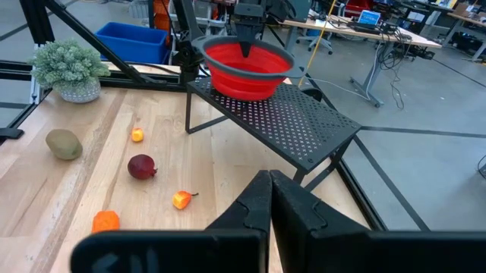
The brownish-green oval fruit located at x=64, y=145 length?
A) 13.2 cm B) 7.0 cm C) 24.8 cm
B
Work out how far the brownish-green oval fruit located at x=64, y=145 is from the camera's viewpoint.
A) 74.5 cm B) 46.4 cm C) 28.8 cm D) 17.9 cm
B
